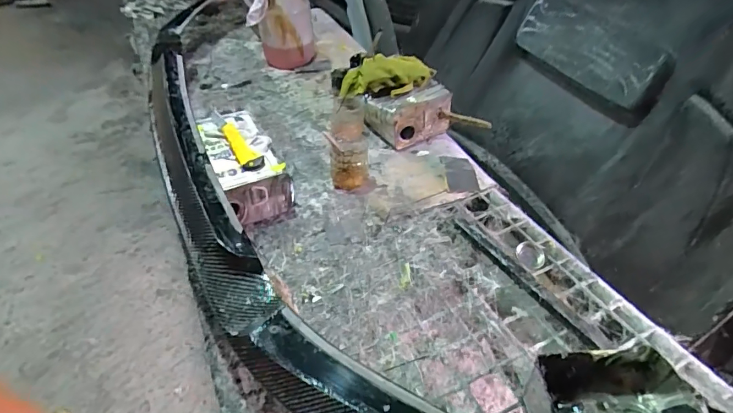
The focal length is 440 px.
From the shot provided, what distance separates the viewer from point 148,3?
167.9cm

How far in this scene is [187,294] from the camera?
5.495 ft

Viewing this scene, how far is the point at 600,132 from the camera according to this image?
4.971ft

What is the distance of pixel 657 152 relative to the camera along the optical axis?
4.346 ft

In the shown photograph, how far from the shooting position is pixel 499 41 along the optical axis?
1.823m

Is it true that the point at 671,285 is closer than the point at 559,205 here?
Yes

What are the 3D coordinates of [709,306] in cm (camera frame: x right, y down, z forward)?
(91.9, 27.0, 116.9)

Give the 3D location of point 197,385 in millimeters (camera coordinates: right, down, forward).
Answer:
(-549, 581, 1418)

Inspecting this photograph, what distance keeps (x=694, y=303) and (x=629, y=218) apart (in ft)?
0.991

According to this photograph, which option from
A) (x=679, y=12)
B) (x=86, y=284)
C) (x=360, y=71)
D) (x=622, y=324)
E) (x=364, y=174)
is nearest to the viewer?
(x=622, y=324)

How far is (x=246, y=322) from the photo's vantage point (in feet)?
1.874

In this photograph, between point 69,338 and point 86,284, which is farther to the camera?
point 86,284

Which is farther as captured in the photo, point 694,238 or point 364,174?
point 694,238

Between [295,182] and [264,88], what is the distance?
19.08 inches

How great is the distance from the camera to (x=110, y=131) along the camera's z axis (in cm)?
250.7

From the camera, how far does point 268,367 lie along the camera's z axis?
51.4 cm

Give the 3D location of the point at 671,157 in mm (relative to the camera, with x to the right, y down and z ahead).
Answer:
(902, -146, 1290)

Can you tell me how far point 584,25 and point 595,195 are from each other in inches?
23.68

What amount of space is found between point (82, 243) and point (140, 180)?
0.455 meters

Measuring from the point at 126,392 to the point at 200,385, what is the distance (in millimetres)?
233

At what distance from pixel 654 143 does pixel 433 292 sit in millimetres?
1042

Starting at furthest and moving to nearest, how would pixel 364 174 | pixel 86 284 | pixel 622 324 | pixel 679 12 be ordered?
pixel 86 284 > pixel 679 12 > pixel 364 174 > pixel 622 324

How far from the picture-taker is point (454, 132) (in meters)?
1.997
